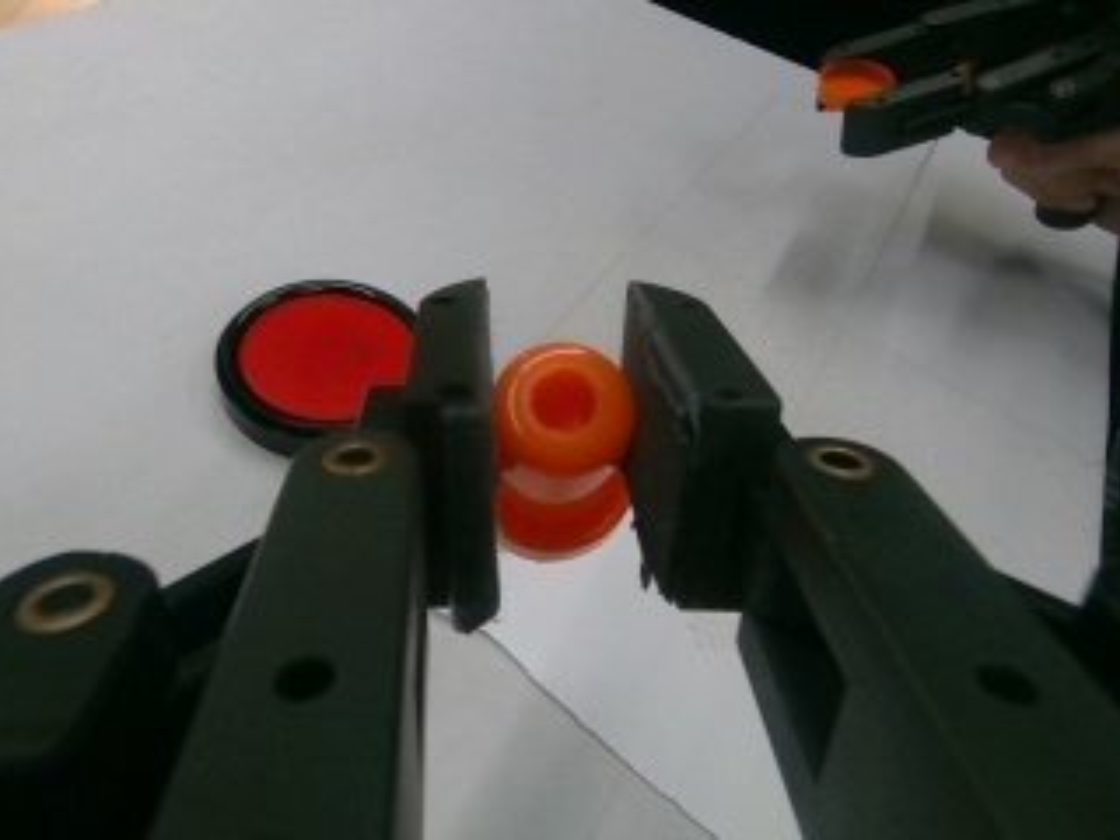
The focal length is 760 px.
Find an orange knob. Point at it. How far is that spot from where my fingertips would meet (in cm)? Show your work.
Where the fingertips would meet: at (537, 387), depth ≈ 10.8 cm
Orange knob: at (561, 393), depth ≈ 9.6 cm
Forward = object depth - fingertip depth = 9.6 - 10.8 = -1.2 cm
Right of the fingertips ≈ 0.3 cm
Down from the fingertips ≈ 0.1 cm
Straight-line distance = sqrt(forward^2 + right^2 + down^2) = sqrt((-1.2)^2 + 0.3^2 + 0.1^2) = 1.2 cm
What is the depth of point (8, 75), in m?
0.32
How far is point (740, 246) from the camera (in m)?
0.34
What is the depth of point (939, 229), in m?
0.38
